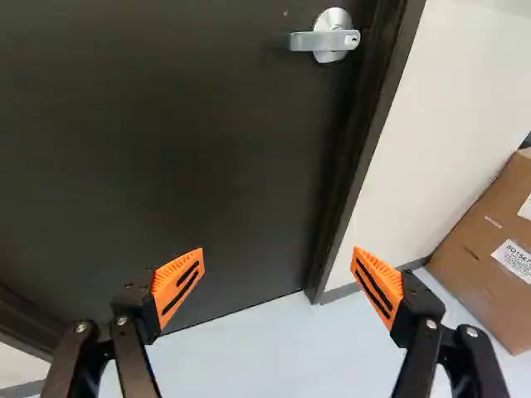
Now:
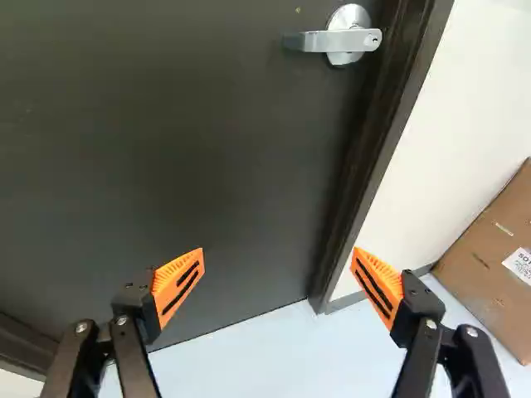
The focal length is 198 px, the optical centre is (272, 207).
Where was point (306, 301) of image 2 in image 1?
[302, 292]
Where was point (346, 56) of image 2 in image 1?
[331, 55]
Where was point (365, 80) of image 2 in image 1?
[350, 78]
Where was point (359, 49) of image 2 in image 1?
[341, 48]
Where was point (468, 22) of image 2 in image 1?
[442, 22]
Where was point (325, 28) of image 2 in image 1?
[311, 29]
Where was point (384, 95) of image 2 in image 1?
[366, 91]
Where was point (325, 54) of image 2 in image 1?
[312, 52]
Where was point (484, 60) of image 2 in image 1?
[461, 57]
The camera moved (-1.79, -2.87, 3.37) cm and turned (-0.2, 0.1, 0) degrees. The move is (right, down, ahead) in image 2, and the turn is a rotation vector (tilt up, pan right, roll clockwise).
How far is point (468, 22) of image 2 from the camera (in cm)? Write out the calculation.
Match in image 1: (442, 22)
Lens distortion: too large to triangulate
Estimated depth ≈ 31.0 cm
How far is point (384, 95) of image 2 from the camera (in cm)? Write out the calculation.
Match in image 1: (366, 91)
Lens distortion: small
Without the rotation = (366, 91) rotated by (0.2, -0.1, 0) degrees = (366, 90)
Disparity in x = 366 − 384 = -18 px
Pixels from centre = 366 − 272 = 94 px
Depth = (focal length × move right − pixels from centre × move ahead) / disparity = (198 × (-1.79) − 94 × 3.37) / (-18) = (-354.42 − 316.78) / (-18) = -671.2 / (-18) = 37.3 cm
